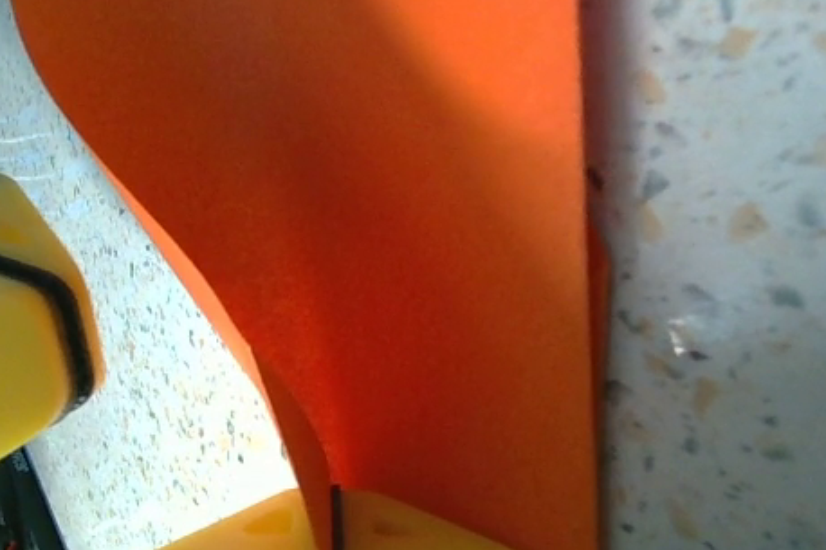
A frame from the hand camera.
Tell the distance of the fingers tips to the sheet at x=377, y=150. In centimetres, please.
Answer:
5.0cm
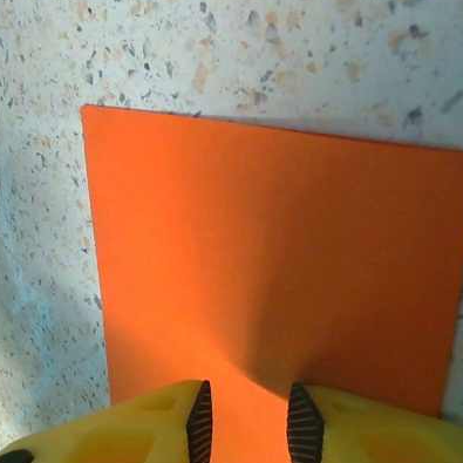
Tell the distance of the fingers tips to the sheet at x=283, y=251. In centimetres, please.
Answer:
3.2cm
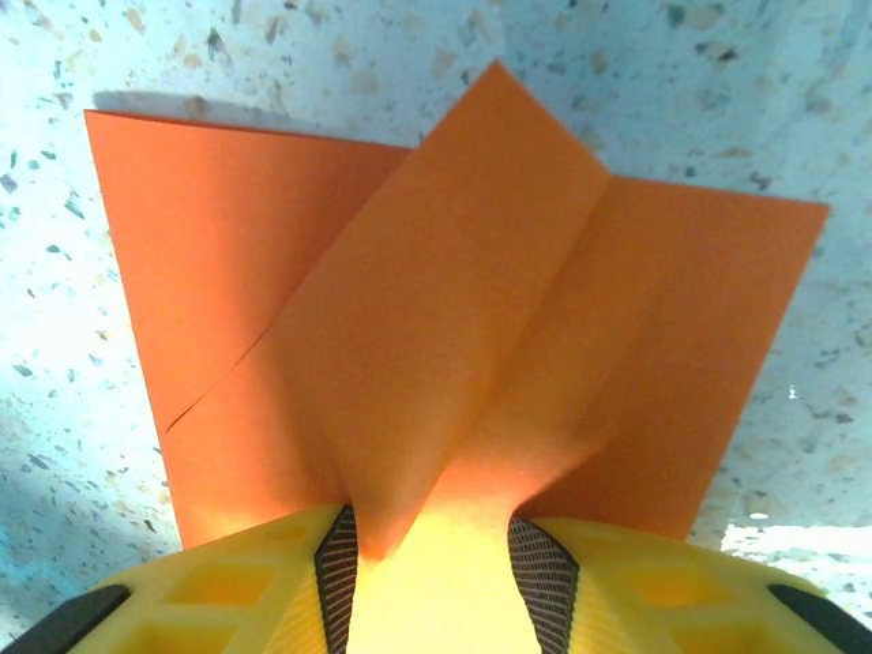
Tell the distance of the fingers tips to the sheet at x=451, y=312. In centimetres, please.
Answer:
4.3cm
